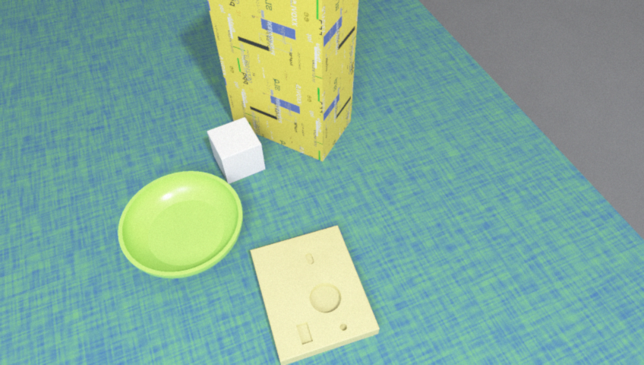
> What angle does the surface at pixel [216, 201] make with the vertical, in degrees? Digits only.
58
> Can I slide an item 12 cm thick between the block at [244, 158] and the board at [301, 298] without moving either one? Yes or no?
No
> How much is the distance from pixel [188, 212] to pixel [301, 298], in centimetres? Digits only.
12
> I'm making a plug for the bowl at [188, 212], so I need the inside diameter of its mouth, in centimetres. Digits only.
9
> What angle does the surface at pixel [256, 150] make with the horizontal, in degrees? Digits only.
89
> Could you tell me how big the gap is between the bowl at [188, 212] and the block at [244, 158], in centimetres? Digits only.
1
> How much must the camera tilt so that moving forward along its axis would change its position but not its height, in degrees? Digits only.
54
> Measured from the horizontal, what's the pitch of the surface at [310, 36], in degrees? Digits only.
90
